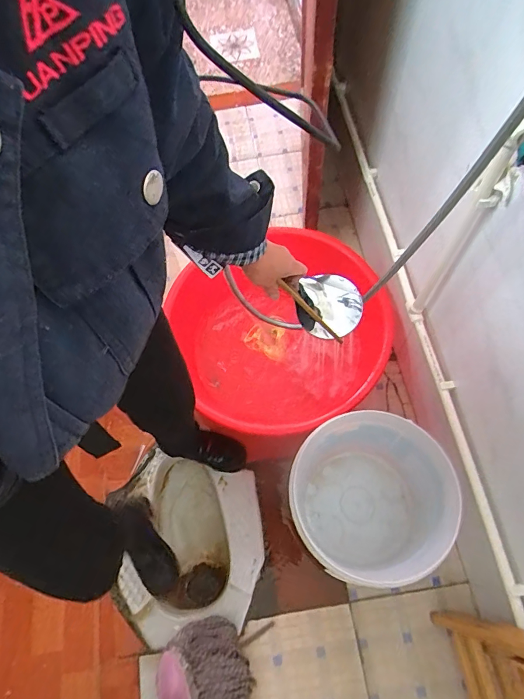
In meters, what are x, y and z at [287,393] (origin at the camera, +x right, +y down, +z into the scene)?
(0.071, 0.123, 1.161)

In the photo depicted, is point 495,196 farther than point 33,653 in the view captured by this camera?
No

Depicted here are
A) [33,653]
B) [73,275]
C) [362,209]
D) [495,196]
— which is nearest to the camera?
[73,275]

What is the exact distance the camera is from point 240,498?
1.086 meters

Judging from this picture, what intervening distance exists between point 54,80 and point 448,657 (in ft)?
3.814

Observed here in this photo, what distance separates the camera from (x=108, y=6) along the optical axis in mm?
146

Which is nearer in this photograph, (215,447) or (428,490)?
(428,490)

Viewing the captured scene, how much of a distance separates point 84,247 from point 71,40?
7.2 cm

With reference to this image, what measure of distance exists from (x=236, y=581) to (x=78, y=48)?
3.533ft

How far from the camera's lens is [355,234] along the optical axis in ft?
4.688

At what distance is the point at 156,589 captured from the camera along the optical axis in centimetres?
92.5

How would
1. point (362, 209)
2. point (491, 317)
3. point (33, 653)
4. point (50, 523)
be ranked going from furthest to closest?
point (362, 209)
point (33, 653)
point (491, 317)
point (50, 523)

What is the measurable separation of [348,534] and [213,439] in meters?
0.417

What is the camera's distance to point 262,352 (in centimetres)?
122.7

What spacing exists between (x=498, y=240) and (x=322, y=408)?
0.607 m

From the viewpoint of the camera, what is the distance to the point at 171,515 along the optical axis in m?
1.175

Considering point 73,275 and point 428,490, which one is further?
point 428,490

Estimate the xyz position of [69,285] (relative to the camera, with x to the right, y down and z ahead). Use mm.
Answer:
(-84, -28, 181)

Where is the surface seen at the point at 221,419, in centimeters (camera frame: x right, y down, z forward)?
(-9.5, 16.4, 97.8)

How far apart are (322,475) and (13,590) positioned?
78.5cm

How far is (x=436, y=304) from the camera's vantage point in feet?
2.984

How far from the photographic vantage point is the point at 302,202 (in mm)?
1497

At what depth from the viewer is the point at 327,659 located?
913 mm
